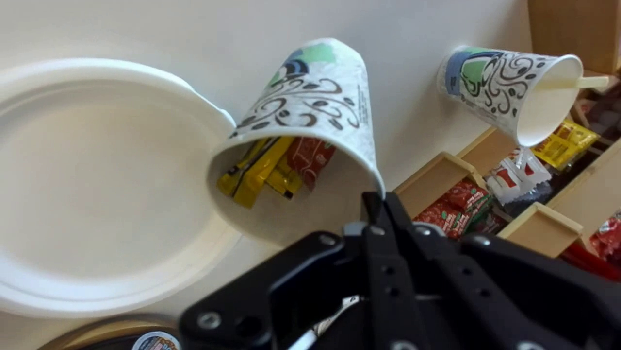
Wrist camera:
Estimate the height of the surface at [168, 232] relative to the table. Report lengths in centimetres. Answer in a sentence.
Its height is 0.0cm.
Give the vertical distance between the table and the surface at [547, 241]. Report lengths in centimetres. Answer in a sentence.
It's 16.4cm up.
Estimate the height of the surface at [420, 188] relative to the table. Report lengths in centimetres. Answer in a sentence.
Its height is 1.9cm.
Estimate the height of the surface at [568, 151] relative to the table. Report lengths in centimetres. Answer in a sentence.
It's 9.1cm up.
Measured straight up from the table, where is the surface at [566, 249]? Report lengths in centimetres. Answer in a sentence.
It's 17.7cm up.
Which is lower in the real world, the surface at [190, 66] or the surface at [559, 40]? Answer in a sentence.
It's the surface at [190, 66].
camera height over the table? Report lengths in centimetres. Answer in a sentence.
The camera is at 28.0cm.
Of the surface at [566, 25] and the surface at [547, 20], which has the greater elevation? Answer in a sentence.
It's the surface at [566, 25].
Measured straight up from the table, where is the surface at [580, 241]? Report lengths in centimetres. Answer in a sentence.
Its height is 18.2cm.
